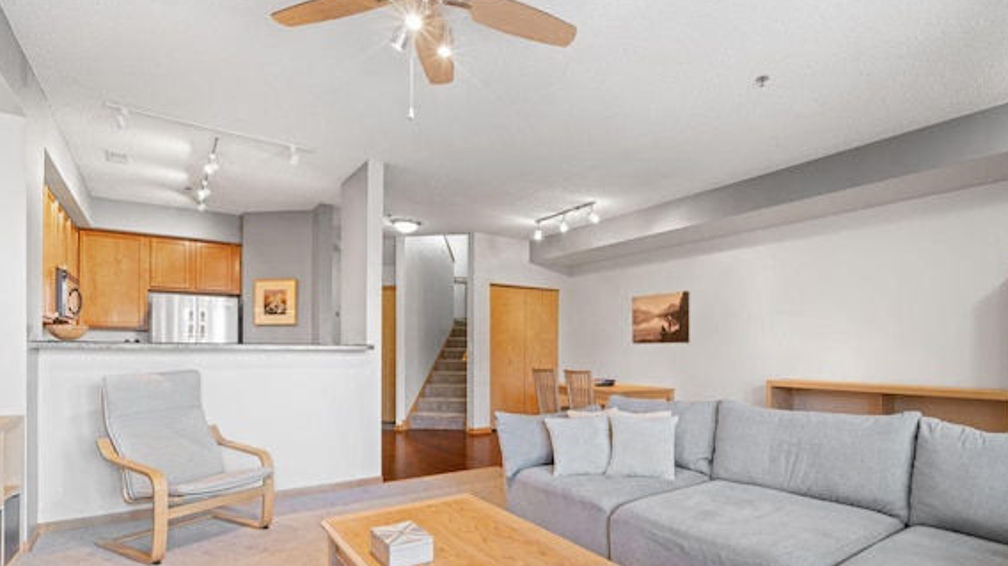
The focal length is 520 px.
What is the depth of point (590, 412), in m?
3.068
